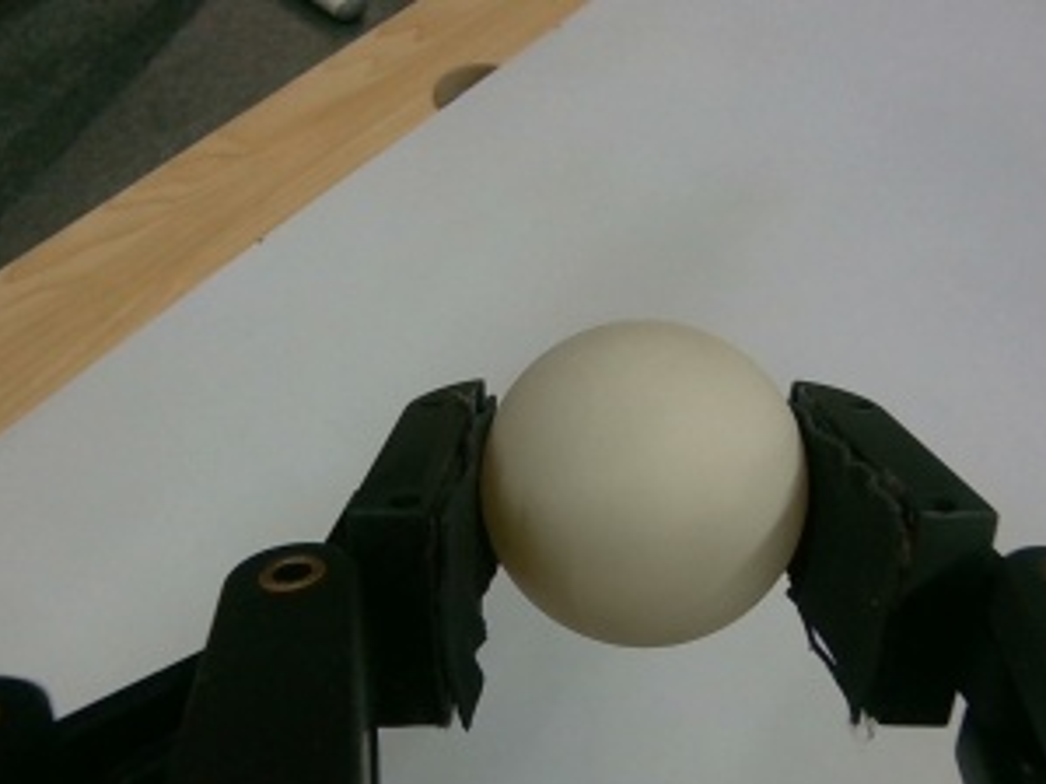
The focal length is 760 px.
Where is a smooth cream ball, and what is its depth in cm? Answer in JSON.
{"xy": [641, 481], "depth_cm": 8.3}
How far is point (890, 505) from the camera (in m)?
0.08
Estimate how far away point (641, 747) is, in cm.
22.9
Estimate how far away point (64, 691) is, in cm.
23.3
